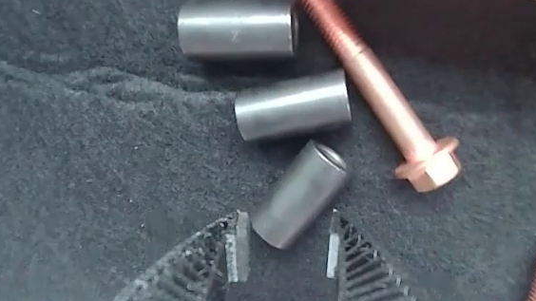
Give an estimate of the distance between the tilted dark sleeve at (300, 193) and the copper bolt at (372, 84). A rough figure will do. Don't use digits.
Forty-one millimetres

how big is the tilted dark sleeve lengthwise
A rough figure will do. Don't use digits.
Thirty-nine millimetres

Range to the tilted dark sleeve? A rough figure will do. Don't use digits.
One hundred forty-one millimetres

